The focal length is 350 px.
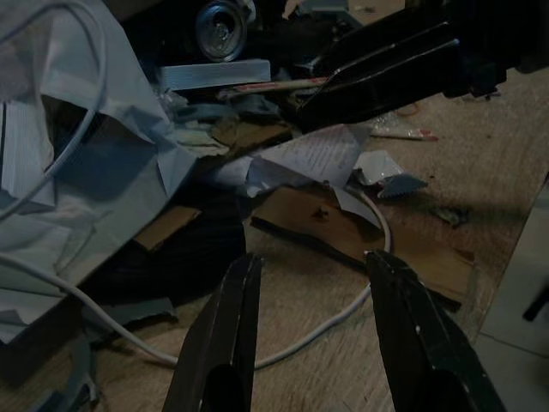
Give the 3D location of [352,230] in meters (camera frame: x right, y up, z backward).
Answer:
(0.051, -0.017, -0.235)

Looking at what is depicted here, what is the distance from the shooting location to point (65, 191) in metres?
0.20

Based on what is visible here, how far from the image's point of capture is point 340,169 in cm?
25.8

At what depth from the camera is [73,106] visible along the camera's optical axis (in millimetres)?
183

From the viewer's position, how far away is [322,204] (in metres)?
0.25

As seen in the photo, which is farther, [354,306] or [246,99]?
[246,99]

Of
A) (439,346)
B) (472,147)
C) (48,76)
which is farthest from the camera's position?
(472,147)

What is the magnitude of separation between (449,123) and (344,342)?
247 mm

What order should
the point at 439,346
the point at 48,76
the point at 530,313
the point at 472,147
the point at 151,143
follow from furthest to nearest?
1. the point at 530,313
2. the point at 472,147
3. the point at 151,143
4. the point at 48,76
5. the point at 439,346

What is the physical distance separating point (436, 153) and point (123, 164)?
0.25 meters

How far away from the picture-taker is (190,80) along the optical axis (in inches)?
11.71

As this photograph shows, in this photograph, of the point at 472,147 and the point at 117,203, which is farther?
the point at 472,147

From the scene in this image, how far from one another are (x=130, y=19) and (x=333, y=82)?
0.553 feet

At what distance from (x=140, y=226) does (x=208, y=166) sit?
0.07 metres

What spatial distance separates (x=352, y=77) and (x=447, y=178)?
152 mm

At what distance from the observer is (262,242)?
0.24 metres

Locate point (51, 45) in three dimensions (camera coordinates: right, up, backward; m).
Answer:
(-0.122, 0.087, -0.190)

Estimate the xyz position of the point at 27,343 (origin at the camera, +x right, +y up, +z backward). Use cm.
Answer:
(-14.0, -7.8, -19.6)

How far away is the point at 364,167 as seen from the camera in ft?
0.90

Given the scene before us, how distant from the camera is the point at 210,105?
0.28 m

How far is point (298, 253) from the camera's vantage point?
0.23 meters

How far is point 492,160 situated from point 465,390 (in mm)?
279

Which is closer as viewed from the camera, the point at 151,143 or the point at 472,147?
the point at 151,143
